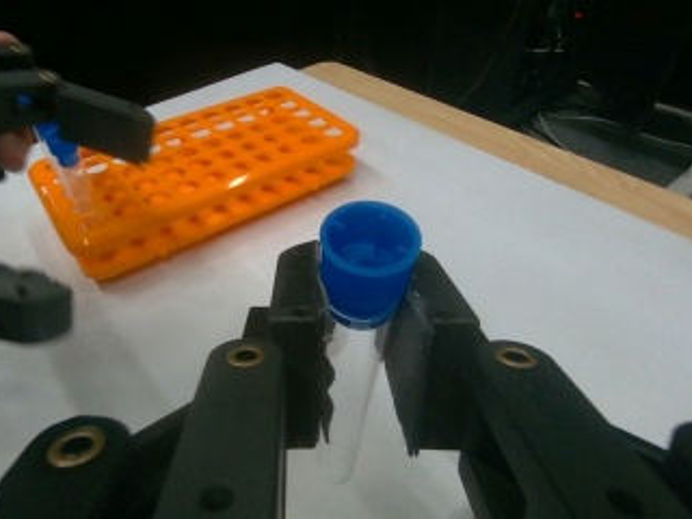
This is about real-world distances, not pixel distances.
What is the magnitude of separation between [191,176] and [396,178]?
0.184 m

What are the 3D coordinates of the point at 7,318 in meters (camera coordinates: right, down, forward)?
(-0.092, 0.016, 0.120)

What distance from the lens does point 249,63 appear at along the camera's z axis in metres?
1.374

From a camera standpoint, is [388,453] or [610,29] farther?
[610,29]

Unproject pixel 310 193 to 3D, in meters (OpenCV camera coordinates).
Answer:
(-0.032, -0.058, 0.410)

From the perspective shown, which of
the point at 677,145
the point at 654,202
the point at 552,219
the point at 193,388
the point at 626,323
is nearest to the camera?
the point at 193,388

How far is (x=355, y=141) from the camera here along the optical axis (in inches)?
15.56

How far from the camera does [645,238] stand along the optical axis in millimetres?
379

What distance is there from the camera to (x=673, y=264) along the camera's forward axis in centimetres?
35.8

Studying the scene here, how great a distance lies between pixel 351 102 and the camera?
1.788ft

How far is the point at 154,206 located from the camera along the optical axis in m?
0.311

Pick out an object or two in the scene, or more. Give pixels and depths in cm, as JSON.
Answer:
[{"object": "orange rack", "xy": [217, 174], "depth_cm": 34.6}, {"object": "tube", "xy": [353, 379], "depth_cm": 9.6}]

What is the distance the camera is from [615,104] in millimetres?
1698

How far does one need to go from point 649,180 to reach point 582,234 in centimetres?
149.5

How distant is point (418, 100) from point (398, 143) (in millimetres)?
150

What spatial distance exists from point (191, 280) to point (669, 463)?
30.7cm

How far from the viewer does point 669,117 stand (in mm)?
1940

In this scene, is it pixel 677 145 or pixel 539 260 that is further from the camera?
pixel 677 145
